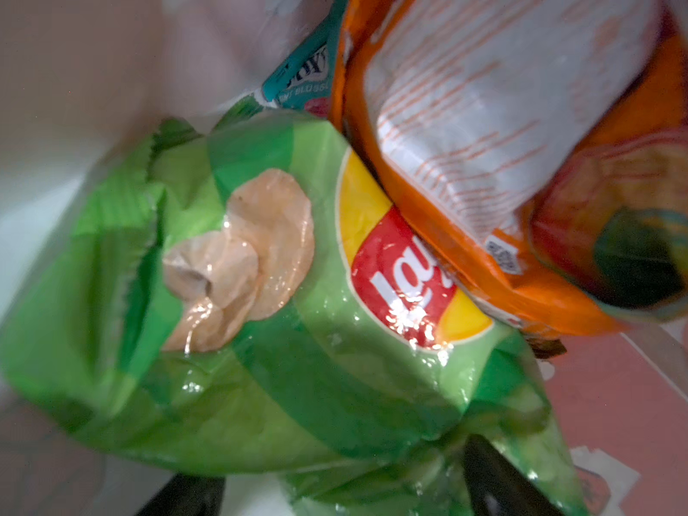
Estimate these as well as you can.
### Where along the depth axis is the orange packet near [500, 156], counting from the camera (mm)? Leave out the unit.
68

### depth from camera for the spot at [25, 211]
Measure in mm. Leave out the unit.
68

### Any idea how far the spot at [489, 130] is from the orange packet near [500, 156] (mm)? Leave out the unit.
6

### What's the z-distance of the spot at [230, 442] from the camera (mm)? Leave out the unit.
70

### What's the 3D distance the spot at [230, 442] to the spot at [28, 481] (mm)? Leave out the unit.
61

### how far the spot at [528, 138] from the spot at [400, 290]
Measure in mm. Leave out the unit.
45

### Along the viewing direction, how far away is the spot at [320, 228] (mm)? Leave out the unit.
78

